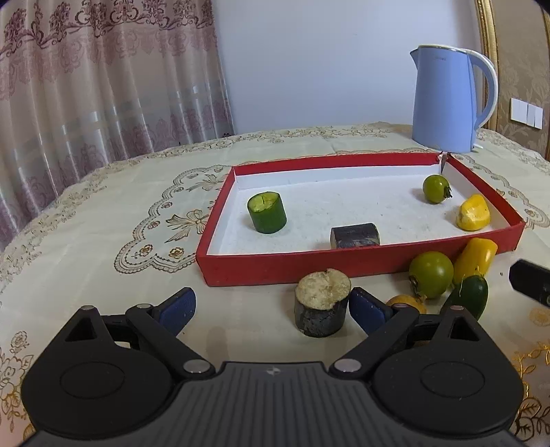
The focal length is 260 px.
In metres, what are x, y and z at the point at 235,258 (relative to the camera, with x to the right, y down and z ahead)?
(-0.027, 0.021, 0.181)

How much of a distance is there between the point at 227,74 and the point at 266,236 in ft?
4.085

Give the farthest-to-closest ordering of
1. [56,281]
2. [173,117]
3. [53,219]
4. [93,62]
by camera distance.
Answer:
[173,117] → [93,62] → [53,219] → [56,281]

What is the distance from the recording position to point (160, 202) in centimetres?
35.9

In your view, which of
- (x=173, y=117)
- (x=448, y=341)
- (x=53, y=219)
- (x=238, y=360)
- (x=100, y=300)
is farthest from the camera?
(x=173, y=117)

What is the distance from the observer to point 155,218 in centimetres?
31.8

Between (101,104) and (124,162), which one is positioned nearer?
(124,162)

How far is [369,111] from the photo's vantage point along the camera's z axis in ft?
3.468

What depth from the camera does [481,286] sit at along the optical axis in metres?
0.119

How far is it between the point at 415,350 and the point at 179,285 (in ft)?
0.629

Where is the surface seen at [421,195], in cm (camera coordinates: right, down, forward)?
(18.6, -4.2, 28.2)

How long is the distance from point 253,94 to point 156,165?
875mm

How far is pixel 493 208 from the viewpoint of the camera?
8.42 inches

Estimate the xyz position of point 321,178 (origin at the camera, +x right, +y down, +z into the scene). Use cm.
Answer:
(6.5, -6.7, 33.5)

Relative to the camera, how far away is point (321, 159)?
0.327 m

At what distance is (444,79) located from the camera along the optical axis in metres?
0.362

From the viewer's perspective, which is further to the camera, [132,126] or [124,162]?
[132,126]

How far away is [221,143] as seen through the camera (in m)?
0.580

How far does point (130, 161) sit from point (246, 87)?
0.830m

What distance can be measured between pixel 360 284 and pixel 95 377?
7.01 inches

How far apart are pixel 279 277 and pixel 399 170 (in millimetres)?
248

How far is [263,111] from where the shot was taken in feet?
4.027

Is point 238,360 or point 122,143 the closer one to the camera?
point 238,360
